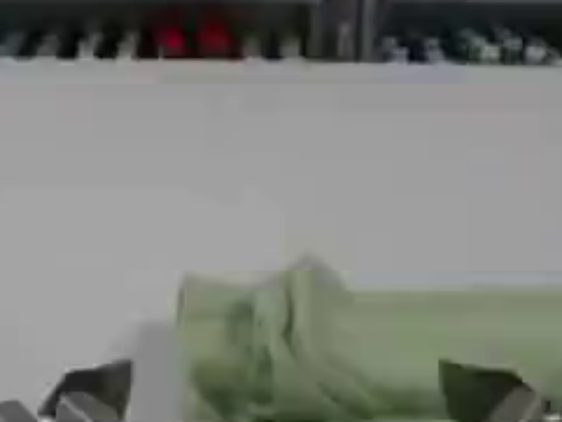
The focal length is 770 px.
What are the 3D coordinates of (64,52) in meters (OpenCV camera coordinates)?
(-0.394, -0.287, 1.366)

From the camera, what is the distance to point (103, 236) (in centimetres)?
35.3

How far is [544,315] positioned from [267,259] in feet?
0.385

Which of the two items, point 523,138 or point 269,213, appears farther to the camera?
point 523,138

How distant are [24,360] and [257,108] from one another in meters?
0.284

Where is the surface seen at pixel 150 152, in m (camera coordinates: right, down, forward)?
(-0.076, -0.034, 0.444)

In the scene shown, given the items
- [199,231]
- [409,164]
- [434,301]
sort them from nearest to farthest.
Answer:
[434,301], [199,231], [409,164]

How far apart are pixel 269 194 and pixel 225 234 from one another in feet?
0.163

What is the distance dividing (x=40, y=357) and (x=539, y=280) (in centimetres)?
21.1

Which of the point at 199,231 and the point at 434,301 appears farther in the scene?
the point at 199,231

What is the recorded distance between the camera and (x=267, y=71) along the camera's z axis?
59.0cm

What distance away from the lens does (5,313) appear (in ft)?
0.975

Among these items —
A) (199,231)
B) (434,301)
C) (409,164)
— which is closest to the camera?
(434,301)

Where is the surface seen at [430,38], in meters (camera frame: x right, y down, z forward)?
(0.286, -0.334, 1.492)

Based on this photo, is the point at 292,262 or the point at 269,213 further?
the point at 269,213

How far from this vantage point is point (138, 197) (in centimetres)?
39.2

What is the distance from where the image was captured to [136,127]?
1.564 ft

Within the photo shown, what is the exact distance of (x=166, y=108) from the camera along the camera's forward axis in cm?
50.9

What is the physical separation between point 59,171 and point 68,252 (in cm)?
9.0

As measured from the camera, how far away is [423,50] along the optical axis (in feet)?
4.782

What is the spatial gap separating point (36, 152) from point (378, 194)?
0.641 ft

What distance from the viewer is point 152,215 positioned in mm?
375

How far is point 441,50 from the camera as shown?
1464mm
